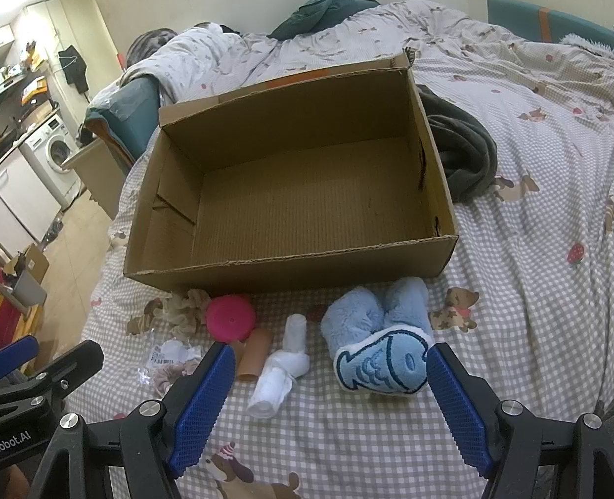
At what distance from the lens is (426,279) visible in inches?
10.30

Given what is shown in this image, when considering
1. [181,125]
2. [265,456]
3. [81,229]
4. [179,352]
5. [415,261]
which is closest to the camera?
[265,456]

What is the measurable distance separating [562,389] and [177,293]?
351 millimetres

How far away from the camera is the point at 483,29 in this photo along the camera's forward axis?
76.9cm

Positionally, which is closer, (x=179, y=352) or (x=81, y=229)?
(x=179, y=352)

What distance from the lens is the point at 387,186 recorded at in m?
0.317

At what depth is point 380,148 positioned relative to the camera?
33.7cm

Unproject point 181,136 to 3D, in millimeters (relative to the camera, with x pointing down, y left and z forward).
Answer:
(-136, 152, 326)

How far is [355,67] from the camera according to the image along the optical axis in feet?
1.320

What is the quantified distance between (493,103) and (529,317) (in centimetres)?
44.3

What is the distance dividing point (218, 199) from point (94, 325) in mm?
247

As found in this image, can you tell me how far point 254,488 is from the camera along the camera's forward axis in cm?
16.7

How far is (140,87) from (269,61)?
23.81 inches

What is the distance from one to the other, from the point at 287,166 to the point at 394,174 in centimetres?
12.8

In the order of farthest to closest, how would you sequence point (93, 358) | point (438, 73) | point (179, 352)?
1. point (438, 73)
2. point (179, 352)
3. point (93, 358)

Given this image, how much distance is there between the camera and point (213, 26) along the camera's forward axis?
1.189 meters

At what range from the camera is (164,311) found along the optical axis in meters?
0.308

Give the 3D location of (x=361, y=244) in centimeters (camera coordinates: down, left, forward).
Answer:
(-0.5, -5.3, 29.9)

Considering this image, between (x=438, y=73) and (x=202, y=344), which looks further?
(x=438, y=73)

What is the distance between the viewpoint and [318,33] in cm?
118.7

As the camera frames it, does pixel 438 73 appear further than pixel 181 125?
Yes

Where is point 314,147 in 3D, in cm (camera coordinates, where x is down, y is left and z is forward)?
(-12.6, -0.8, 36.0)

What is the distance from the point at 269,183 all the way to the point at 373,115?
0.146 metres
